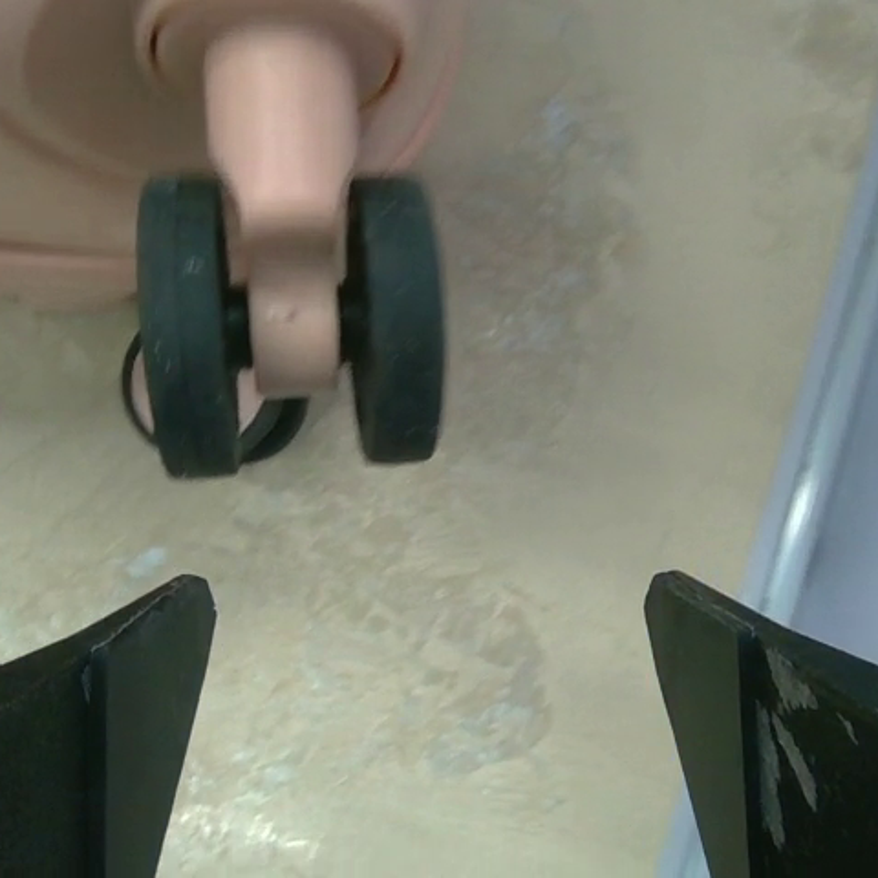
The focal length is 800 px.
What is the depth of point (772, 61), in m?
0.385
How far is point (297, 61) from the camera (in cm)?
13.0
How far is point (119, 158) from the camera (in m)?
0.159
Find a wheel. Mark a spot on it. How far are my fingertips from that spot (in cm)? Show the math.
Where the fingertips would meet: at (431, 591), depth ≈ 14.8 cm
Wheel: at (390, 293), depth ≈ 13.4 cm
Forward = object depth − fingertip depth = 13.4 − 14.8 = -1.4 cm
Right of the fingertips ≈ -0.7 cm
Down from the fingertips ≈ -5.3 cm
Total distance = √(forward² + right² + down²) = √((-1.4)² + (-0.7)² + (-5.3)²) = 5.5 cm
